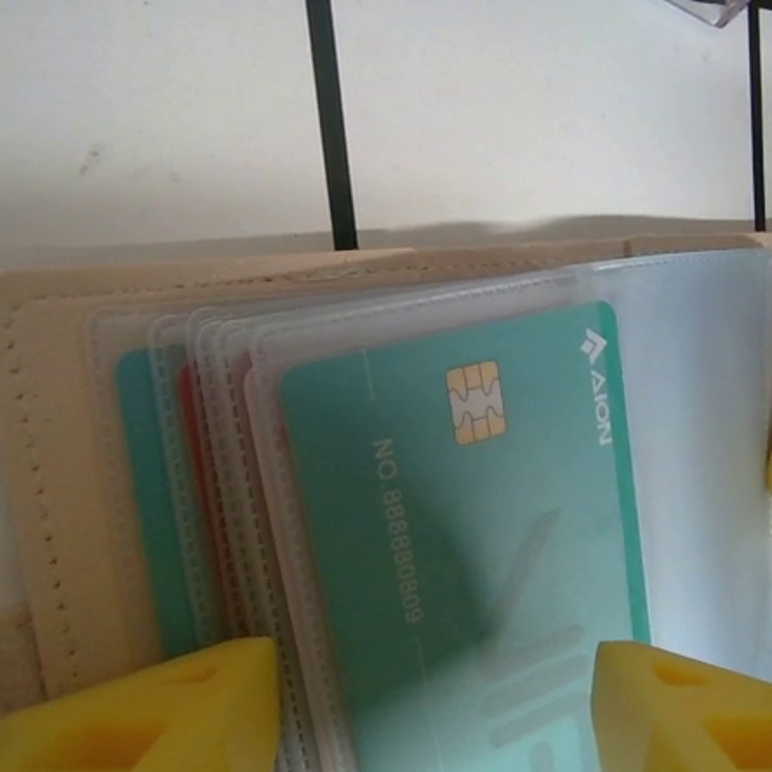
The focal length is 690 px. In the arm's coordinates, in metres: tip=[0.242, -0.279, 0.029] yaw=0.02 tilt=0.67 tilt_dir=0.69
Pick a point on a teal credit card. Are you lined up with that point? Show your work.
Teal credit card: pixel (463, 459)
Spot straight below the gripper: (422, 660)
Gap right in the picture ≈ 0.006 m
Gap up in the picture ≈ 0.028 m
Picture right, in the arm's axes = (cos(yaw), sin(yaw)) = (cos(0.02), sin(0.02)) = (1.000, 0.020)
Picture up, in the arm's axes = (-sin(yaw), cos(yaw)) = (-0.020, 1.000)
Move = gap right × picture right + gap up × picture up = 0.006 × (1.000, 0.020) + 0.028 × (-0.020, 1.000) = (0.005, 0.028) m
Target = tip + move = (0.242, -0.279) + (0.005, 0.028) = (0.247, -0.251) m
Length of the move = √(0.005² + 0.028²) = 0.028 m
Lined up (within 0.02 m)? 0.028 ≥ 0.02, so no
